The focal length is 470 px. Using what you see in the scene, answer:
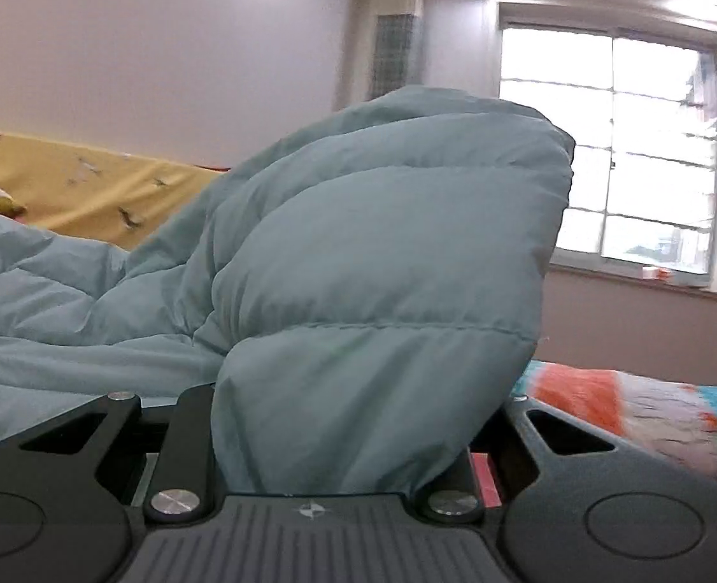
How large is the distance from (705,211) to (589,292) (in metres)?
0.77

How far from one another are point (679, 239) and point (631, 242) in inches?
10.21

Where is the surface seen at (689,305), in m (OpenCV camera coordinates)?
(1.542, 0.079, 1.803)

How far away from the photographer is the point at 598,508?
55 mm

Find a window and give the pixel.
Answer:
(604, 146)

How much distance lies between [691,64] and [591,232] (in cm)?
112.2

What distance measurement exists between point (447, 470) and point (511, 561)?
2.2cm

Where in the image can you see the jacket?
(381, 280)

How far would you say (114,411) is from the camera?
0.08 metres

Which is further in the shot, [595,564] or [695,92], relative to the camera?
[695,92]

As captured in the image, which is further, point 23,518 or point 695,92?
point 695,92

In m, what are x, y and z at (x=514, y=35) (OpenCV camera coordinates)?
(0.903, -1.434, 2.299)

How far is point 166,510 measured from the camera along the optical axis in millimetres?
56

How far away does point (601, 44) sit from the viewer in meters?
2.07

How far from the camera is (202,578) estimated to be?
45 millimetres

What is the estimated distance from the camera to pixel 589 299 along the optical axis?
6.792 feet

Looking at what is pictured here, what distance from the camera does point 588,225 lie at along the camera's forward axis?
7.127 ft

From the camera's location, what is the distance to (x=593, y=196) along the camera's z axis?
7.101ft
